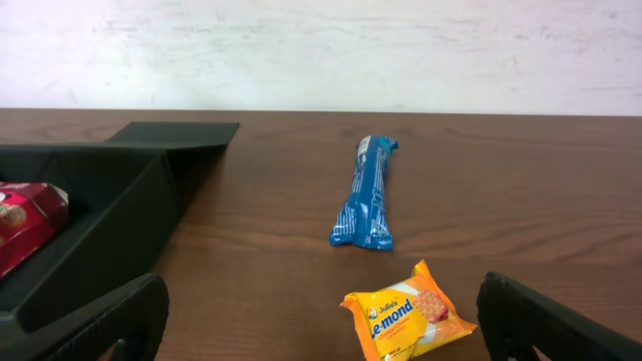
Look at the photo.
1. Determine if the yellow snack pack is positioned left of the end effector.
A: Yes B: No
B
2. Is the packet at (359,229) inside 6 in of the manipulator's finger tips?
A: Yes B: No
B
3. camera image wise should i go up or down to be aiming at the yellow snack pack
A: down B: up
A
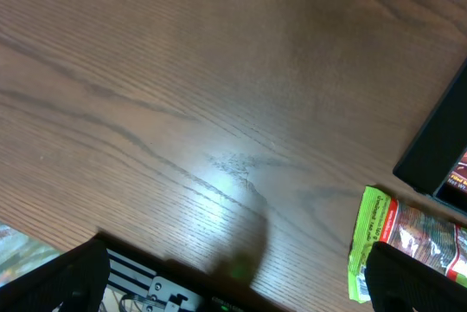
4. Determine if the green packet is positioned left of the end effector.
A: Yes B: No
B
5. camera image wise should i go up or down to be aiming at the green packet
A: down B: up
A
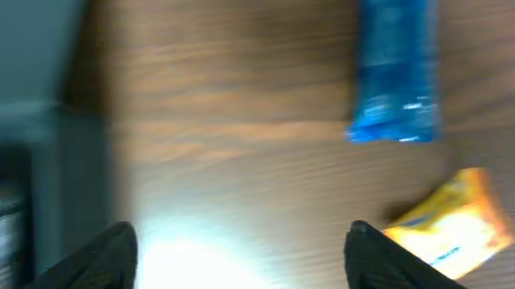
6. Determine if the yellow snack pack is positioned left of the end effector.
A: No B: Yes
A
